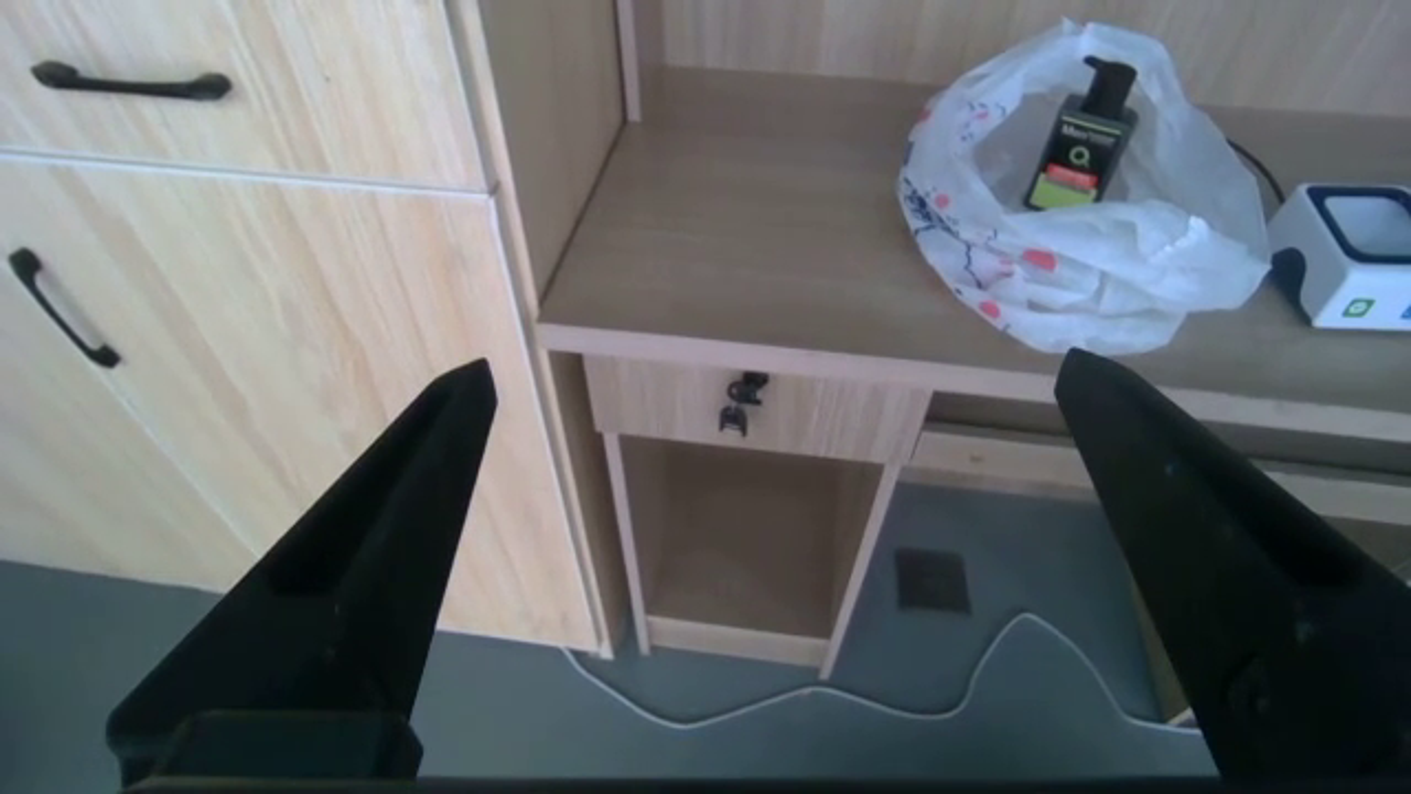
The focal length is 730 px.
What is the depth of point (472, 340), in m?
0.554
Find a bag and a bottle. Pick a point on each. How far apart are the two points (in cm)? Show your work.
Bag: at (1085, 276), depth ≈ 49.6 cm
Bottle: at (1094, 122), depth ≈ 56.9 cm
Gap across the image ≈ 14.4 cm
Depth gap = 56.9 - 49.6 = 7.3 cm
Straight-line distance = √(gap across the image² + depth gap²) = √(14.4² + 7.3²) = 16.1 cm
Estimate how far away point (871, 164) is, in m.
0.676
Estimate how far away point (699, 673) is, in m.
1.011
